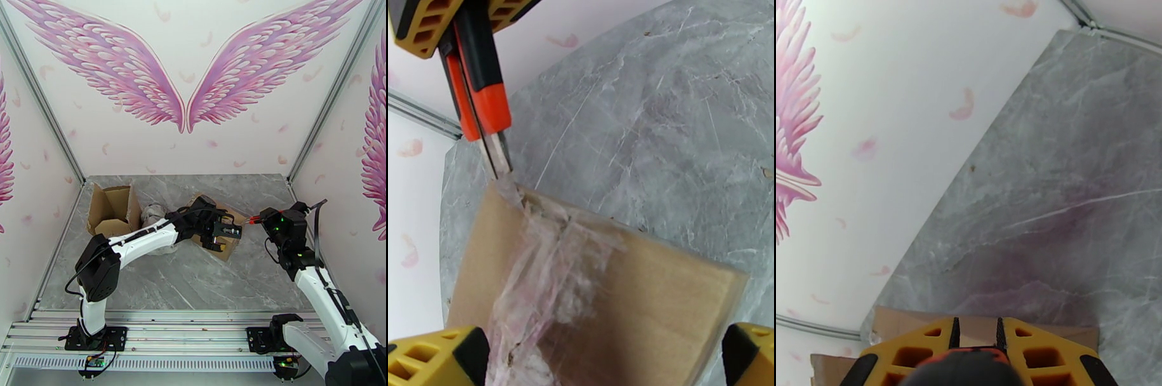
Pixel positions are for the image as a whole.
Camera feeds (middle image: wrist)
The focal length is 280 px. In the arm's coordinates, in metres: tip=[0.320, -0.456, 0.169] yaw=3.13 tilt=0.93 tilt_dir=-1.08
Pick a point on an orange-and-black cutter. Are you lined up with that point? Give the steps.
Orange-and-black cutter: pixel (478, 85)
Spot straight below the gripper: (707, 308)
Error right in the image ≈ -0.032 m
Error up in the image ≈ 0.093 m
Image right, in the arm's axes = (cos(yaw), sin(yaw)) = (cos(3.13), sin(3.13)) = (-1.000, 0.012)
Image up, in the arm's axes = (-sin(yaw), cos(yaw)) = (-0.012, -1.000)
Move = error right · image right + error up · image up = -0.032 · (-1.000, 0.012) + 0.093 · (-0.012, -1.000) = (0.031, -0.093) m
Target = tip + move = (0.320, -0.456) + (0.031, -0.093) = (0.351, -0.549) m
Distance to move = √(0.031² + (-0.093)²) = 0.098 m
Lined up (within 0.02 m)? 0.098 ≥ 0.02, so no
